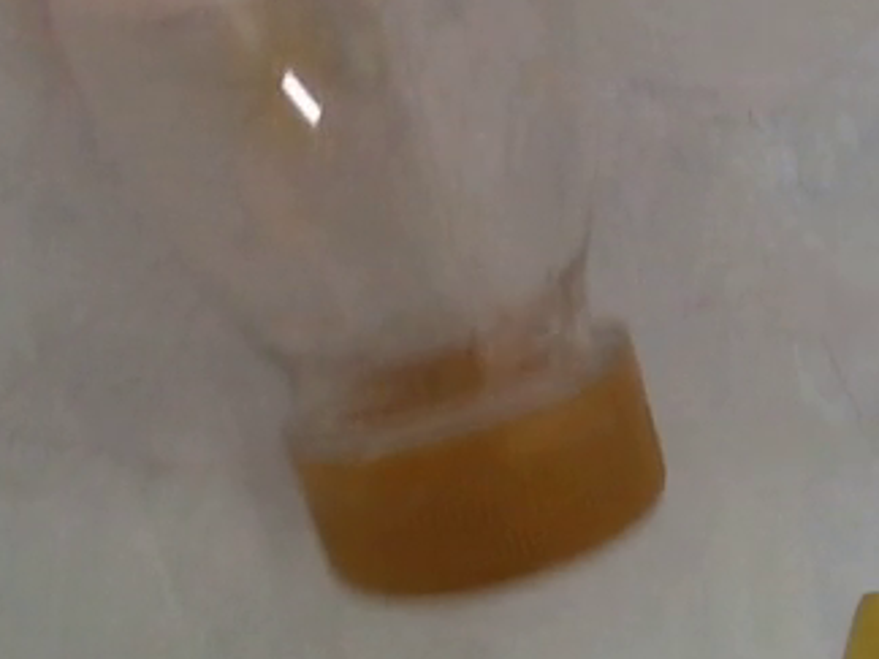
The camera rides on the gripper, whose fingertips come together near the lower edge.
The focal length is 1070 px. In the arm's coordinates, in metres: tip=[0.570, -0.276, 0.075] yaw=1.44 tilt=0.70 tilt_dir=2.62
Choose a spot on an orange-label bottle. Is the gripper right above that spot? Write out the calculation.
Orange-label bottle: pixel (313, 4)
Going straight down, the gripper lands at: (246, 591)
Error right in the image: about -0.005 m (measured in the arm's xy plane; from this camera angle, the point appears right of the landing spot)
Error up in the image: about 0.059 m
Image right, in the arm's axes = (cos(yaw), sin(yaw)) = (cos(1.44), sin(1.44)) = (0.130, 0.991)
Image up, in the arm's axes = (-sin(yaw), cos(yaw)) = (-0.991, 0.130)
Move = error right * image right + error up * image up = -0.005 * (0.130, 0.991) + 0.059 * (-0.991, 0.130) = (-0.059, 0.003) m
Goal = tip + move = (0.570, -0.276) + (-0.059, 0.003) = (0.511, -0.273) m
Length of the move = sqrt((-0.059)^2 + 0.003^2) = 0.059 m
Lined up (within 0.02 m)? 0.059 >= 0.02, so no
